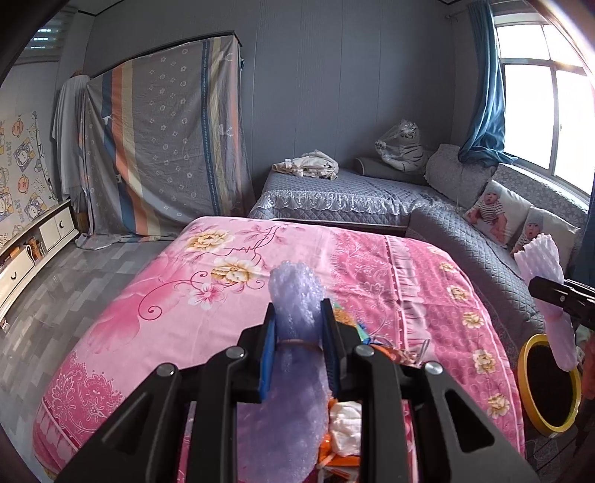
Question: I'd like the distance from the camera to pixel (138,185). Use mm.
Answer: Pixel (138,185) sits about 1501 mm away.

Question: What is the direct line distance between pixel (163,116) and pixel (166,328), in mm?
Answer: About 1717 mm.

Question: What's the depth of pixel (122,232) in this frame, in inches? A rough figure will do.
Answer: Its depth is about 66 in.

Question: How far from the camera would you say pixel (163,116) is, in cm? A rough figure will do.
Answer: Pixel (163,116) sits about 128 cm away.

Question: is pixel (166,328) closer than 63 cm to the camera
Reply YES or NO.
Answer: YES

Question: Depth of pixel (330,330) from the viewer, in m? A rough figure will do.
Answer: Roughly 0.09 m.

